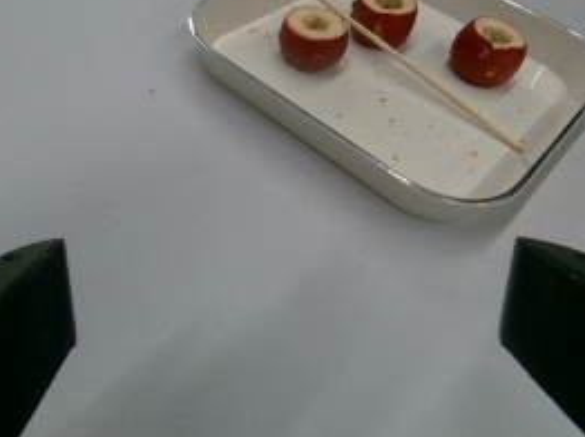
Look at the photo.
Hit the fruit at (487, 47) from its right side, as seen in the image: would it move toward the picture's middle?
1) yes
2) no
1) yes

If the camera rolled a full turn around its lens axis, which side of the image would the fruit at (487, 47) be on, right or left?
1) left
2) right
2) right

